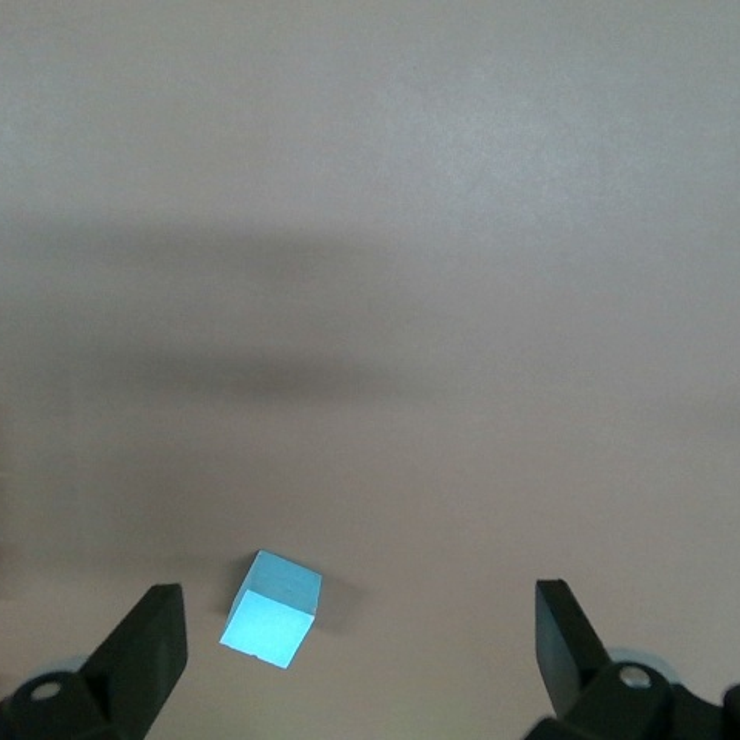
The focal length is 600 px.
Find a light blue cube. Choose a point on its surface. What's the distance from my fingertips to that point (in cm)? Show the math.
Where the fingertips would meet: pixel (361, 589), depth: about 16.4 cm
Light blue cube: pixel (272, 615), depth: about 48.5 cm
Forward = object depth - fingertip depth = 48.5 - 16.4 = 32.1 cm
Right of the fingertips: about -9.4 cm
Down from the fingertips: about 13.9 cm
Distance = sqrt(forward^2 + right^2 + down^2) = sqrt(32.1^2 + (-9.4)^2 + 13.9^2) = 36.2 cm
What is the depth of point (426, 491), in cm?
51.8
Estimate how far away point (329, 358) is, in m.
0.483
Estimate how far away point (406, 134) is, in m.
0.436
